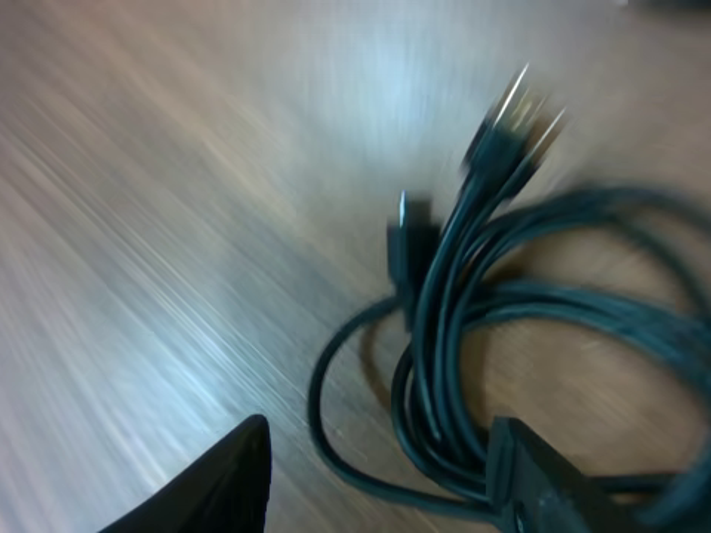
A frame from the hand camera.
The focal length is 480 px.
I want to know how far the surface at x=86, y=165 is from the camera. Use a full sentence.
The depth of the surface at x=86, y=165 is 0.302m.

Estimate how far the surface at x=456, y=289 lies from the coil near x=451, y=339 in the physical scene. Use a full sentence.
The surface at x=456, y=289 lies at a distance from the coil near x=451, y=339 of about 0.019m.

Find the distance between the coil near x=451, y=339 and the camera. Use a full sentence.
The camera sees the coil near x=451, y=339 at a depth of 0.181m.

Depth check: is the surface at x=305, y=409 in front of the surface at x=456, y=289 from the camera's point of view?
No.

